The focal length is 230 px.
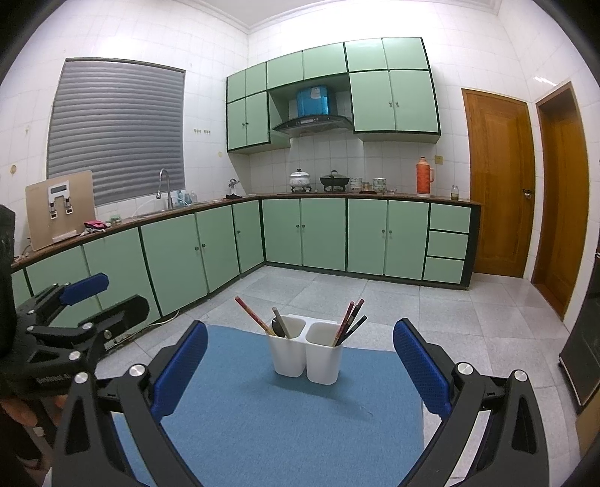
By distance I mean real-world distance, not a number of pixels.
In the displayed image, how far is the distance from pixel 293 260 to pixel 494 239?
2299 mm

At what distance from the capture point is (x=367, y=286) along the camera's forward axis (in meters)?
1.992

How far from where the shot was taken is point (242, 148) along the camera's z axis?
2.463 metres

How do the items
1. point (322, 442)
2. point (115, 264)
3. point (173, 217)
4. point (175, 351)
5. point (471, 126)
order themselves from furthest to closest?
point (471, 126), point (173, 217), point (115, 264), point (322, 442), point (175, 351)

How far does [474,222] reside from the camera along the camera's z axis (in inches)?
59.14

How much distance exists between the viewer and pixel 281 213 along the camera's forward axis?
2.341 meters

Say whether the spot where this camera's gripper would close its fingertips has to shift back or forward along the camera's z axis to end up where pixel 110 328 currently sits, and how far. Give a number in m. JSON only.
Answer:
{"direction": "back", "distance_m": 0.035}

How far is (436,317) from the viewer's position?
1.408m

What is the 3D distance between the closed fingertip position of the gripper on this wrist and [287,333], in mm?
364

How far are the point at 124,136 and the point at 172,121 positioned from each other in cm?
56.8

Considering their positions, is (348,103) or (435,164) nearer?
(435,164)

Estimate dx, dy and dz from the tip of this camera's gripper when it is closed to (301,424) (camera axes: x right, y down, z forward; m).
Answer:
(0.002, 0.271, 0.208)

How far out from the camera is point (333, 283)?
2.102 meters

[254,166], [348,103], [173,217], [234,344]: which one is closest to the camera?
[234,344]

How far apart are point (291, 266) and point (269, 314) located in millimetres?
931

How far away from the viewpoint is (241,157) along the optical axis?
109.90 inches

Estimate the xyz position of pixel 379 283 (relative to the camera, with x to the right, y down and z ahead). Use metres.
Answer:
(0.735, 0.256, 2.033)

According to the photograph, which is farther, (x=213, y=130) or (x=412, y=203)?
(x=213, y=130)

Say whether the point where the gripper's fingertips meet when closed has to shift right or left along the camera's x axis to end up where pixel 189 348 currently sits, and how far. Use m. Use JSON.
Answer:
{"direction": "left", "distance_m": 0.054}

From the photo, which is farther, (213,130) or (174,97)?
(213,130)

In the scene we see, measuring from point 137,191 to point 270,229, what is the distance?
1.441 meters

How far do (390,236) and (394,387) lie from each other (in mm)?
1676

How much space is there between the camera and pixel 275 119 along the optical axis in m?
2.267

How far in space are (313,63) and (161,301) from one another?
2.584m

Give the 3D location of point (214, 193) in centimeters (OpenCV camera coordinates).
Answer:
(-99.0, -72.0, 247.0)

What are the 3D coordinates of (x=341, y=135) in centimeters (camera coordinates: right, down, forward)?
(46.3, -135.1, 232.7)

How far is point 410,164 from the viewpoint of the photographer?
82.30 inches
